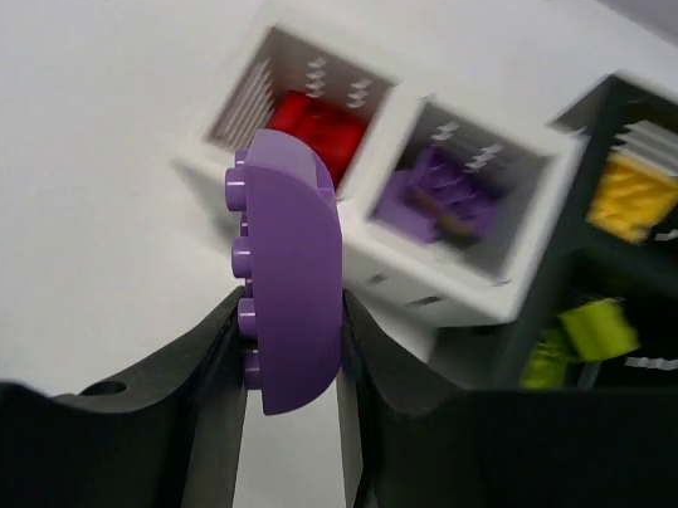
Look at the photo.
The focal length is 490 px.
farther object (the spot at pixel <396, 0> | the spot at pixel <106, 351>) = The spot at pixel <396, 0>.
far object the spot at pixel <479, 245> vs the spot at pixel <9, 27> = The spot at pixel <9, 27>.
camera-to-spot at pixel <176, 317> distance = 0.360 m.
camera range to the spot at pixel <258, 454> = 0.353 m.
